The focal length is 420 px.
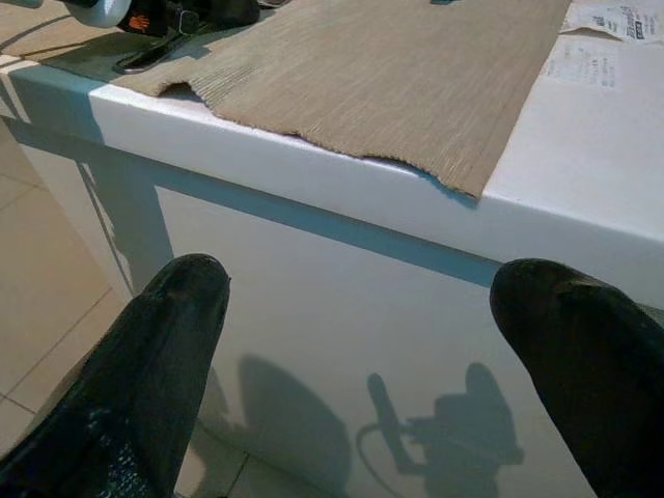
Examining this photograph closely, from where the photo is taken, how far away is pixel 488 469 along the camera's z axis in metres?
0.369

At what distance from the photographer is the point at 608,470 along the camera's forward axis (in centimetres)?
6.9

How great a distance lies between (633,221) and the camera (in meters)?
0.162

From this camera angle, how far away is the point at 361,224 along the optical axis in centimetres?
21.9

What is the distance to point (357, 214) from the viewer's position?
20.4 centimetres

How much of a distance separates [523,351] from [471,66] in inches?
8.27

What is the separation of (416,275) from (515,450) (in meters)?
0.192

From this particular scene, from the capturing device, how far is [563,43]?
279 millimetres

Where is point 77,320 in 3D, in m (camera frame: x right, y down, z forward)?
(-0.604, 0.176, 0.995)

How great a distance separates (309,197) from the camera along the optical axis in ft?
0.686

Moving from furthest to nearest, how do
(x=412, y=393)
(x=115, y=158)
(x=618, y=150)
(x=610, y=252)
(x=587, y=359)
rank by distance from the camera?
(x=412, y=393) → (x=115, y=158) → (x=618, y=150) → (x=610, y=252) → (x=587, y=359)

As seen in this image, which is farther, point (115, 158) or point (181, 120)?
point (115, 158)

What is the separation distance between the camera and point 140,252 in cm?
36.7

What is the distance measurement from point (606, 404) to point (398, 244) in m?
0.154

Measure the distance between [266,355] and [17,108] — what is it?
0.271 metres

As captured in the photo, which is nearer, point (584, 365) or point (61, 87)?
point (584, 365)

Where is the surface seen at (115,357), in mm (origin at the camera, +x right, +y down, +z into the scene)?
(-32, 16, 61)

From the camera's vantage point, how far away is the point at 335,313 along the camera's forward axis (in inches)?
11.61

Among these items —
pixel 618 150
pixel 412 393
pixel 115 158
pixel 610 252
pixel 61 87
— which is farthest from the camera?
pixel 412 393

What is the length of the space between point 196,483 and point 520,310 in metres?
0.850

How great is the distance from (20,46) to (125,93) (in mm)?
99

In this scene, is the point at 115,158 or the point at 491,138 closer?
the point at 491,138

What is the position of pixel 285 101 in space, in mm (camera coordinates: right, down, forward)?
(-24, -75, 219)
